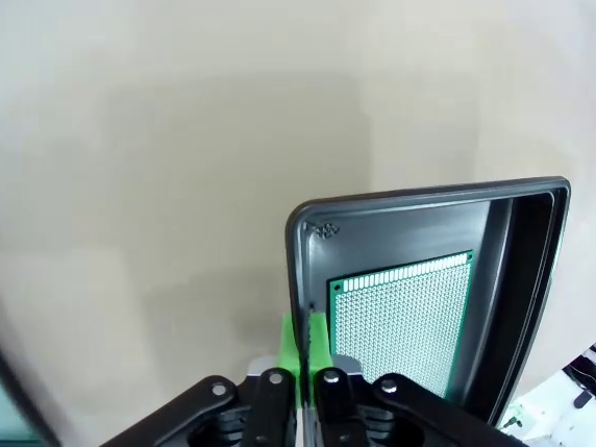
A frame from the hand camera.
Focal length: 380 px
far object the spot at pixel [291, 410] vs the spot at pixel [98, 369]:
The spot at pixel [98, 369].
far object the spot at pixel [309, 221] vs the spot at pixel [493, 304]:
The spot at pixel [493, 304].
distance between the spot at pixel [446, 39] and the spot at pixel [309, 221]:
0.178 metres.
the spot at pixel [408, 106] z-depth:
0.216 metres.
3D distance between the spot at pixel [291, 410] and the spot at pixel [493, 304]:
0.134 metres.
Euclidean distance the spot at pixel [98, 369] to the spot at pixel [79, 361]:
0.013 metres.
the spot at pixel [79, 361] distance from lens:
0.197 metres.
